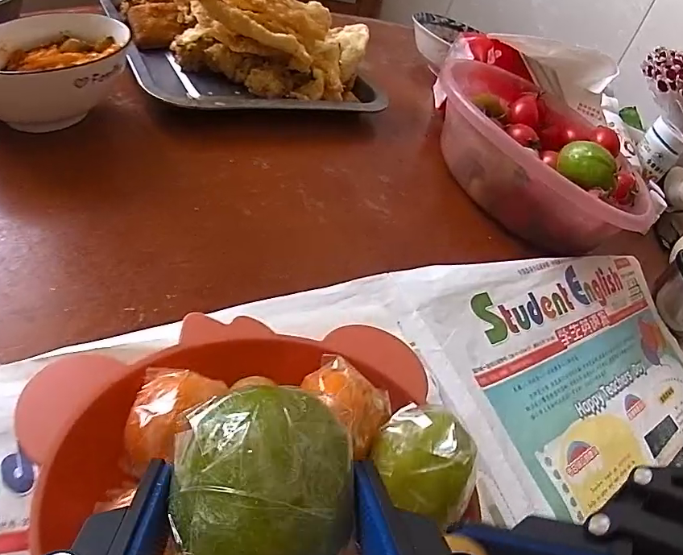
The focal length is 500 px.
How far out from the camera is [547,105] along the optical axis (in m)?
0.436

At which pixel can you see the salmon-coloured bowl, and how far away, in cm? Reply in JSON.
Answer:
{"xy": [74, 453], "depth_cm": 13.3}

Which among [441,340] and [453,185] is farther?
[453,185]

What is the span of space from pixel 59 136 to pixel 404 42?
50.6 centimetres

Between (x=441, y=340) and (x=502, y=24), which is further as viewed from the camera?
(x=502, y=24)

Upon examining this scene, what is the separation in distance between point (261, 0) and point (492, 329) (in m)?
0.291

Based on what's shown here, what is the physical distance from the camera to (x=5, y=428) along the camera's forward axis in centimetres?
14.4

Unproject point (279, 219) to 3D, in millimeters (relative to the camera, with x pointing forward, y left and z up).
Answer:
(283, 35, 34)

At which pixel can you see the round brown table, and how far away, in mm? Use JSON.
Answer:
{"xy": [18, 228], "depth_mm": 216}

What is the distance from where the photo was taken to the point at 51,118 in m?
0.262

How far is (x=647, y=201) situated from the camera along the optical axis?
0.361 m

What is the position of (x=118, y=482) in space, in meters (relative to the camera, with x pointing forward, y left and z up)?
(0.143, 0.074, -0.067)

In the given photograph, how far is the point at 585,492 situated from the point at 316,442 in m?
0.199

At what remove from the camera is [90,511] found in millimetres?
129

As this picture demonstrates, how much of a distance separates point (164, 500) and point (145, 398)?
0.173ft

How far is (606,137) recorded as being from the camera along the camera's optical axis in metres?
0.398

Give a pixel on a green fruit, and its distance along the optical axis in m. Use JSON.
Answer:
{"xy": [259, 534], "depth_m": 0.088}

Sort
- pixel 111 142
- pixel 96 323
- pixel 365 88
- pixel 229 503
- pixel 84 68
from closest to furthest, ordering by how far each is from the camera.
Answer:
pixel 229 503, pixel 96 323, pixel 84 68, pixel 111 142, pixel 365 88

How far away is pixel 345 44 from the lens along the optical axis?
0.401 meters

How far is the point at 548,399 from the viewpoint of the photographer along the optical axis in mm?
260

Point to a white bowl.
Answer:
[46, 67]
